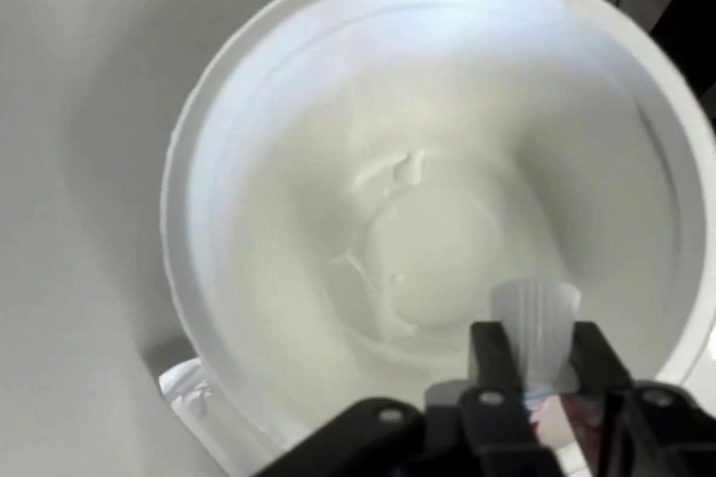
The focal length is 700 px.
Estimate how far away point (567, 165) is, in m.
0.234
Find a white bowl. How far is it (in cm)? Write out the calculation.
Location: (266, 198)
Edge pixels: (163, 249), (712, 130)
Size in the image = √((712 − 163)² + (249 − 130)²) = 562 px
Actual size ≈ 15.9 cm
Distance = focal length × actual size / size in the image = 700 × 15.9 / 562 = 19.8 cm
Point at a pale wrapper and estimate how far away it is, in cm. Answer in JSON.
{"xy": [224, 426], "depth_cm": 22.4}
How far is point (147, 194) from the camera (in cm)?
24.1
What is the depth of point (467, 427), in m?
0.118
